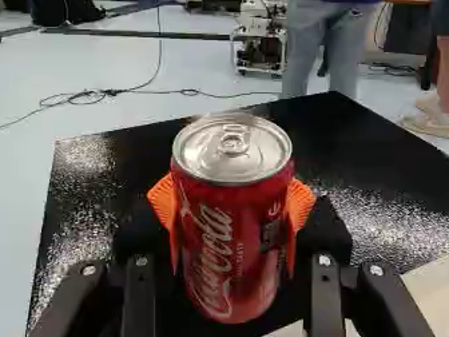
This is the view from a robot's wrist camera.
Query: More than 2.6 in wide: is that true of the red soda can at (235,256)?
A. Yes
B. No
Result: B
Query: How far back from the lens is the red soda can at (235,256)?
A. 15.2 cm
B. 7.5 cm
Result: A
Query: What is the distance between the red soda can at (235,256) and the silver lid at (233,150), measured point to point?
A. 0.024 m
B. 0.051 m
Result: B
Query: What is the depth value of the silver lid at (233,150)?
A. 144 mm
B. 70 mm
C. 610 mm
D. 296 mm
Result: A
